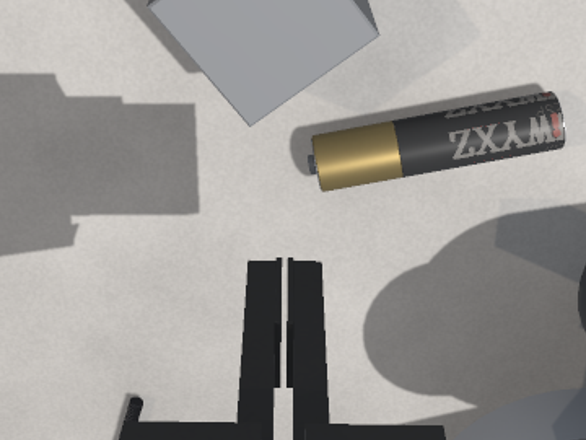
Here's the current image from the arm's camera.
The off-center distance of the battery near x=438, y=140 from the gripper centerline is 0.03 m right.
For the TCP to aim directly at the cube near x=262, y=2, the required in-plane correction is 0.00 m left and 0.03 m up.
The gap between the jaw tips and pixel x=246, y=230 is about 0.06 m.
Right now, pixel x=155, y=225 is 0.06 m from the gripper tips.
